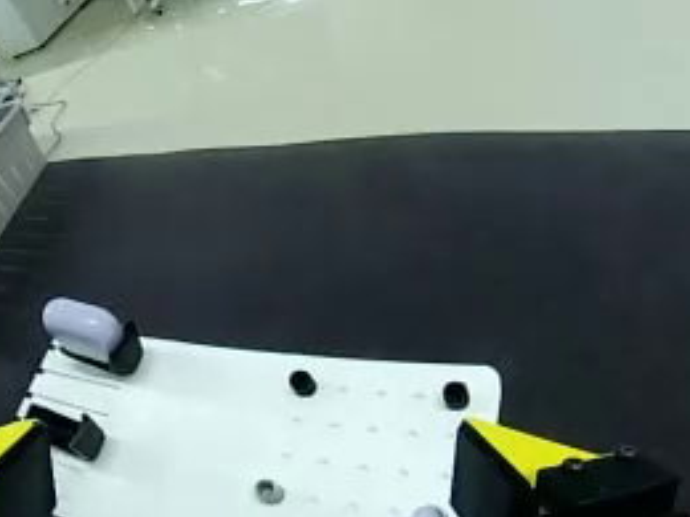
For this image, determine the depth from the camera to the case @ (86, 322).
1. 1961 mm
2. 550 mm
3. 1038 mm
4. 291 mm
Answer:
4
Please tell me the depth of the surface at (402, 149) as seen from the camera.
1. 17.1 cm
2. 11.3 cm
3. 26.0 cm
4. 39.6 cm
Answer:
4
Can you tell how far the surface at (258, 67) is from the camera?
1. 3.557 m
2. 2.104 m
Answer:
2
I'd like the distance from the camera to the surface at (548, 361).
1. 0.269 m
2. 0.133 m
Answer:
1
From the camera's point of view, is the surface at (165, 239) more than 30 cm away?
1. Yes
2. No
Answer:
1
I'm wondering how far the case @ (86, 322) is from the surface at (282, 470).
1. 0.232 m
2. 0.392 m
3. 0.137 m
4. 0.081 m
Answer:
3
